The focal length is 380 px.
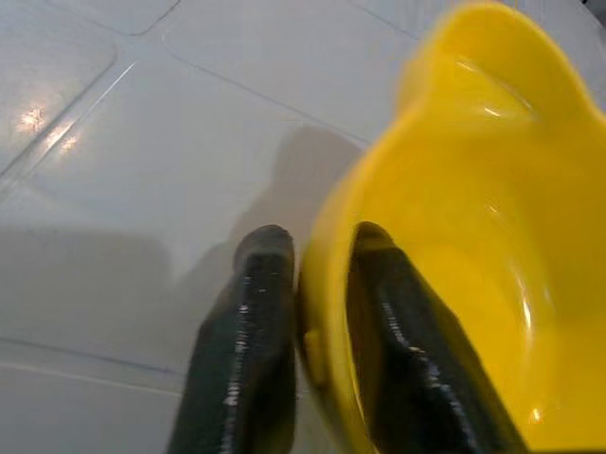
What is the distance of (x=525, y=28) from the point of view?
0.120m

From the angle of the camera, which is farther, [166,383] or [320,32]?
[320,32]

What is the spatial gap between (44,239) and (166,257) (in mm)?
29

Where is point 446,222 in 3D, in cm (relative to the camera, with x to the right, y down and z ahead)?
(5.2, 0.0, 13.9)

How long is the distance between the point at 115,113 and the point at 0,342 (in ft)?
0.230

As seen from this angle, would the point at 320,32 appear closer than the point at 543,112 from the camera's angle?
No

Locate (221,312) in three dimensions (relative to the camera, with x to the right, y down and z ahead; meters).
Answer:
(-0.014, 0.015, 0.064)

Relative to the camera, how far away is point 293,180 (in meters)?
0.136

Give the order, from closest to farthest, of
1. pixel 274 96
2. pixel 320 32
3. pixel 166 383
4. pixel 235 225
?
pixel 166 383
pixel 235 225
pixel 274 96
pixel 320 32

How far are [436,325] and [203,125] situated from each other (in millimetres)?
102

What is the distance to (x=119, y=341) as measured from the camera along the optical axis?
0.306 ft

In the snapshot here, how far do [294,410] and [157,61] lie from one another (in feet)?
0.406

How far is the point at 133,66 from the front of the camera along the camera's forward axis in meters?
0.129

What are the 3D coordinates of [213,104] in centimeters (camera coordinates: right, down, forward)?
(-3.2, -4.2, 13.6)

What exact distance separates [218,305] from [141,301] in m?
0.042

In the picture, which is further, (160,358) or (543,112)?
(543,112)

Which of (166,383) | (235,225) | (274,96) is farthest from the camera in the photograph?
(274,96)

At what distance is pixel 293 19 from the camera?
0.176 meters

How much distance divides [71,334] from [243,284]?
0.170ft

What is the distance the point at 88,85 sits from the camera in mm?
119

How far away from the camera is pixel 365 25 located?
7.83 inches

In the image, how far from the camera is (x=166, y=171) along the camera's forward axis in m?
0.117

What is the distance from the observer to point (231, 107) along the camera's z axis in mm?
139
